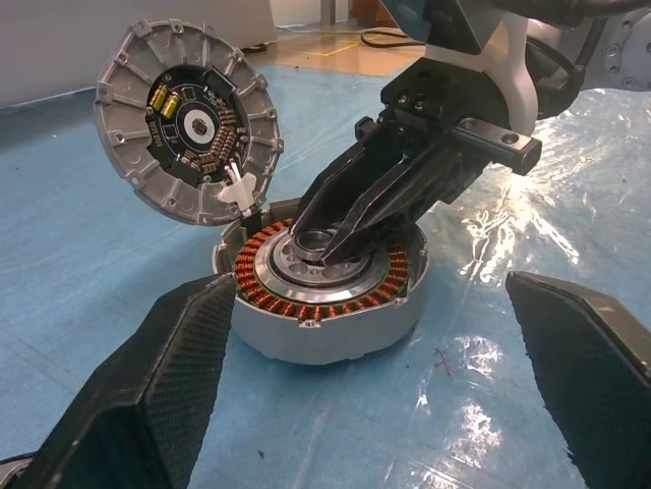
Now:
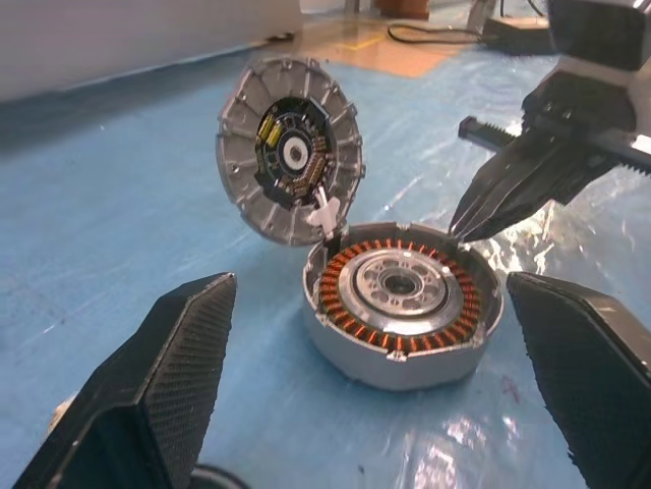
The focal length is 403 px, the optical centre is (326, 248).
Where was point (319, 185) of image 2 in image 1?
[232, 161]
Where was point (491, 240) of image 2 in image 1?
[440, 217]
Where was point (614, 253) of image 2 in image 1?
[572, 222]
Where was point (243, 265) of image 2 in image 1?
[173, 254]
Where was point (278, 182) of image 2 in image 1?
[180, 157]
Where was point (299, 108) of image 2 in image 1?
[200, 79]
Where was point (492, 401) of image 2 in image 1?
[421, 375]
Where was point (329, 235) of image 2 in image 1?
[246, 213]
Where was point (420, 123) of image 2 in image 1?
hidden
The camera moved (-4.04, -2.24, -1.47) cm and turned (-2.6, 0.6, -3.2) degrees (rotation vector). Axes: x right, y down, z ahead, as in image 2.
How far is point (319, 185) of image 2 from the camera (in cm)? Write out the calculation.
In image 1: (232, 161)
Lens distortion: small
Without the rotation = (232, 161) rotated by (2.6, -0.6, 3.2) degrees = (232, 136)
Disparity in x = 232 - 319 = -87 px
Pixels from centre = 232 - 326 = -94 px
Depth = (focal length × move right - pixels from centre × move ahead) / disparity = (403 × (-4.04) - (-94) × (-1.47)) / (-87) = (-1628.12 - 138.18) / (-87) = -1766.3 / (-87) = 20.3 cm
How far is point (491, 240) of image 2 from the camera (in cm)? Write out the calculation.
In image 1: (440, 217)
Lens distortion: small
Without the rotation = (440, 217) rotated by (2.6, -0.6, 3.2) degrees = (438, 205)
Disparity in x = 438 - 491 = -53 px
Pixels from centre = 438 - 326 = 112 px
Depth = (focal length × move right - pixels from centre × move ahead) / disparity = (403 × (-4.04) - 112 × (-1.47)) / (-53) = (-1628.12 - (-164.64)) / (-53) = -1463.48 / (-53) = 27.6 cm
